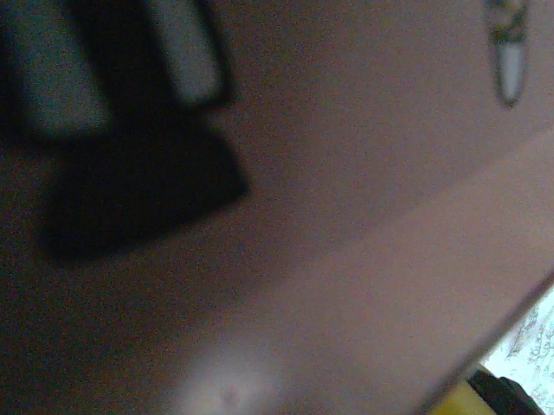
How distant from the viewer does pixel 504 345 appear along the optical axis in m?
0.24

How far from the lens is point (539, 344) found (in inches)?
11.05

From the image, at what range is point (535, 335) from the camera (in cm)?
27.2

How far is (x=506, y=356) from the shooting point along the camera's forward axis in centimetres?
24.7

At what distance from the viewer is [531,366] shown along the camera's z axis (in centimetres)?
27.8
